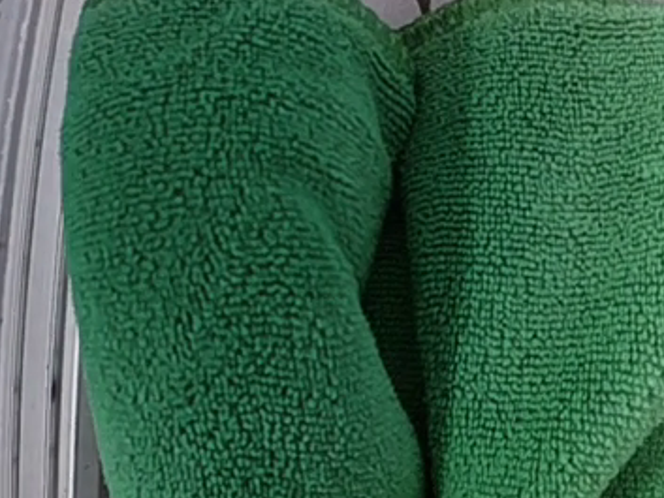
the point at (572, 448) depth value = 79 millimeters
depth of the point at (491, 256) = 90 millimeters
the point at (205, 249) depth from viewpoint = 73 millimeters
